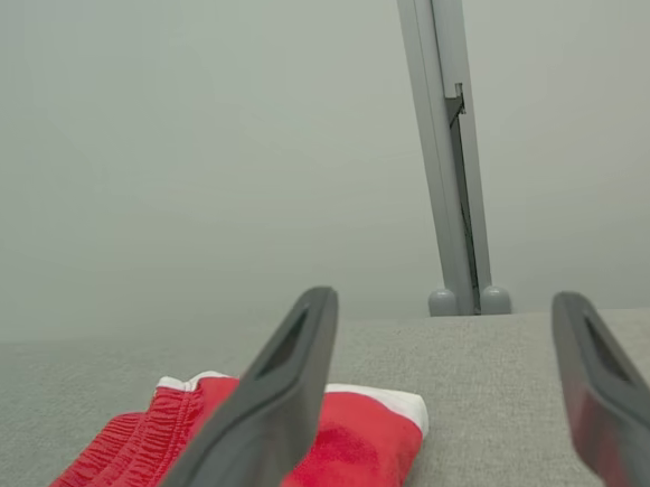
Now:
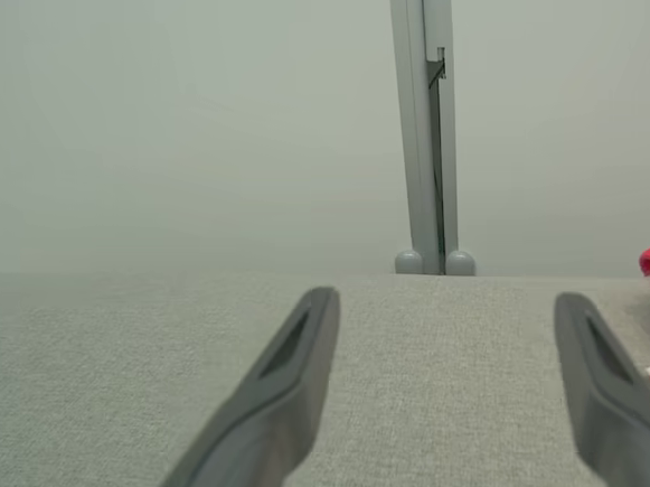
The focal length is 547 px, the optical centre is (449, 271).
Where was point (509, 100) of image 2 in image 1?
[531, 129]
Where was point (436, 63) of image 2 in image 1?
[455, 99]
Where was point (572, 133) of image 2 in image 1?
[599, 158]
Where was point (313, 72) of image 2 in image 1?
[334, 119]
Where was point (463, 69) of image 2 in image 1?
[482, 103]
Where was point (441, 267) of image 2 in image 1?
[475, 303]
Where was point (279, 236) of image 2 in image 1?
[310, 284]
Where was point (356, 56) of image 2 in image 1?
[374, 100]
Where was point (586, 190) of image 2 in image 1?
[619, 214]
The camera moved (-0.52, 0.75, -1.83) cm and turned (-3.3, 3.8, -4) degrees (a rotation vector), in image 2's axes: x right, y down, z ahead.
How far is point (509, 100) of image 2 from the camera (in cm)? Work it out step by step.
Same point in image 1: (531, 129)
Lens distortion: small
Without the rotation = (531, 129) rotated by (3.3, -3.8, 4) degrees = (506, 101)
Parallax in x = 506 − 509 = -3 px, too small to triangulate
Depth ≈ 63.9 cm
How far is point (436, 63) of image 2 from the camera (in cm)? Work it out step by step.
Same point in image 1: (455, 99)
Lens distortion: small
Without the rotation = (455, 99) rotated by (3.3, -3.8, 4) degrees = (432, 63)
Parallax in x = 432 − 436 = -4 px, too small to triangulate
Depth ≈ 63.2 cm
